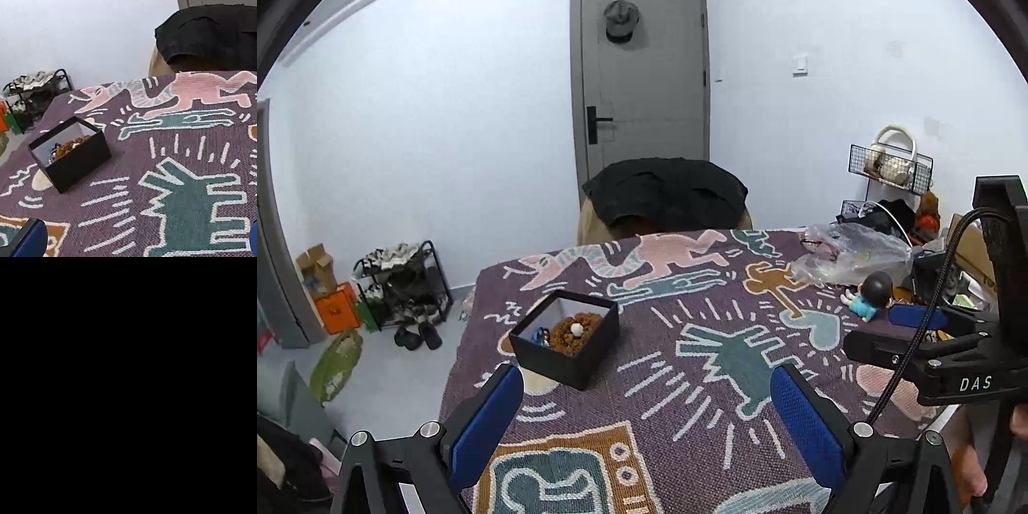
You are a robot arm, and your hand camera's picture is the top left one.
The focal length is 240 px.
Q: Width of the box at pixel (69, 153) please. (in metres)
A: roughly 0.119m
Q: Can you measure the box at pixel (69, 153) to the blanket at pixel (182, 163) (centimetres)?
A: roughly 18.2cm
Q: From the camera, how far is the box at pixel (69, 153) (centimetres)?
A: roughly 37.4cm
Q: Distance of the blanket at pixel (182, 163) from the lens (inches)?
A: roughly 15.3in
